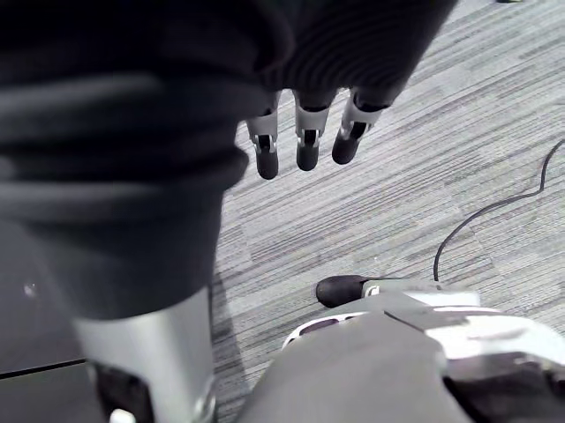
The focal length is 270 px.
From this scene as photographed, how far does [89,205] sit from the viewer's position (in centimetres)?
4.7

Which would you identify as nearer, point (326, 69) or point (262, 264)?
point (326, 69)

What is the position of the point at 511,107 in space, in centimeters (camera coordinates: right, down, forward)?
(51.5, -25.3, 57.8)

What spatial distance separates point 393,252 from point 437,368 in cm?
51.7

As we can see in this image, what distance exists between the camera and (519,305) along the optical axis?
0.489m

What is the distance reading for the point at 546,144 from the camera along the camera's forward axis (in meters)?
0.539

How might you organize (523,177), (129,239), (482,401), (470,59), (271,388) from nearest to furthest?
(129,239) < (482,401) < (271,388) < (523,177) < (470,59)

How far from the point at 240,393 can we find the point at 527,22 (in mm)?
1101

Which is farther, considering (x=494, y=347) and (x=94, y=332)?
(x=494, y=347)

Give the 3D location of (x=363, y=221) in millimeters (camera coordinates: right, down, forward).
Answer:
(202, -2, 616)

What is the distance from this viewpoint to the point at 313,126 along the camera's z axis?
144 mm

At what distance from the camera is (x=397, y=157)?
2.067 feet

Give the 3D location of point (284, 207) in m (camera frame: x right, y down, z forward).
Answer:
(0.024, -0.039, 0.687)

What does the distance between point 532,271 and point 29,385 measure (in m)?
0.751

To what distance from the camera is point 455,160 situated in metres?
0.588

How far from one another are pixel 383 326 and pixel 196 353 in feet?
0.359

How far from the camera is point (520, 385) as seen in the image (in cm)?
8.5

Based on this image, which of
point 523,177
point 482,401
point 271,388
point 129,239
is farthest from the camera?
point 523,177

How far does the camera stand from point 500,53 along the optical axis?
617 mm

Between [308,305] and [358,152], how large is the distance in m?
0.391

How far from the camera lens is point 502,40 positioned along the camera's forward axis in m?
0.624

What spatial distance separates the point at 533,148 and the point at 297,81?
28.18 inches

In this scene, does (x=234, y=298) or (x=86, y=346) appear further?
(x=234, y=298)
